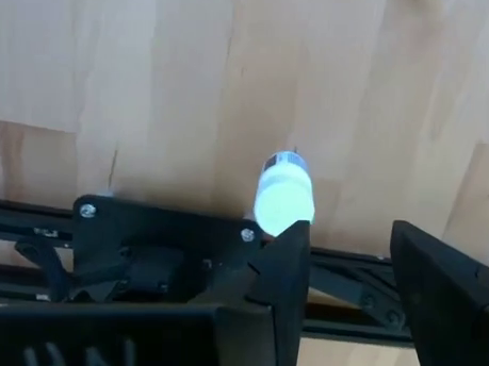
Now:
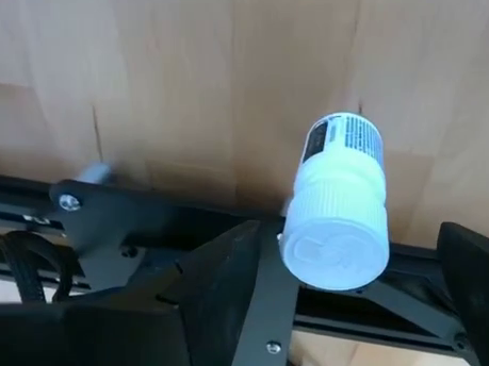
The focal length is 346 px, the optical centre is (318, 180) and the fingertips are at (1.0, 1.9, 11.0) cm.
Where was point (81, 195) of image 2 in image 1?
[97, 205]
